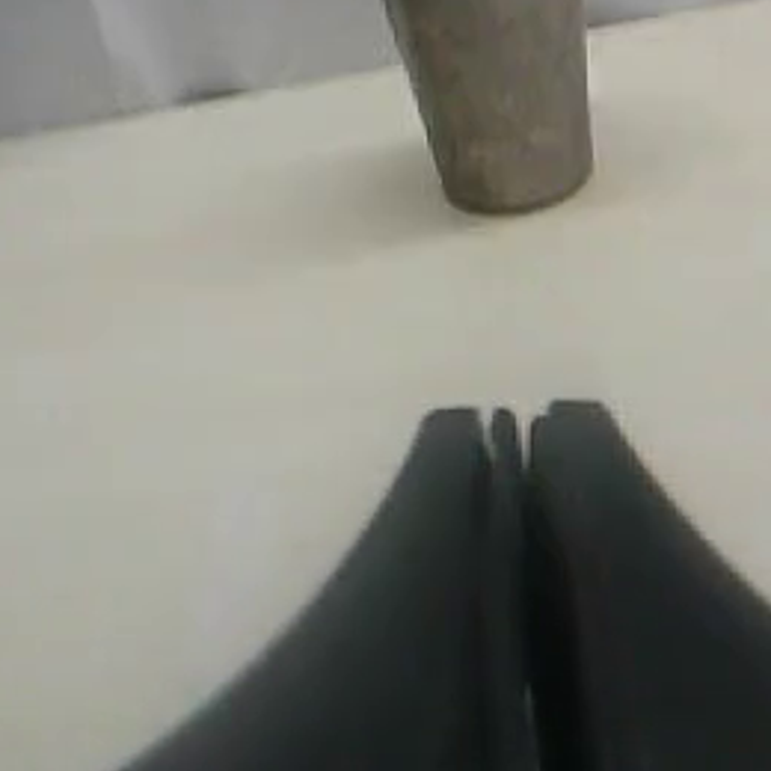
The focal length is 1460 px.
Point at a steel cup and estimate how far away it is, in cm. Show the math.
Position in the image: (481, 28)
Opposite edges: (402, 57), (584, 17)
Span in the image = √((584 − 402)² + (57 − 17)²) = 186 px
True span ≈ 6.7 cm
Distance from the camera = focal length × true span ÷ span in the image = 1460 × 6.7 ÷ 186 = 52.6 cm
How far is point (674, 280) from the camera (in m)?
0.490
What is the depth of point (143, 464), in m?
0.441
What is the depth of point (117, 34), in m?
0.660
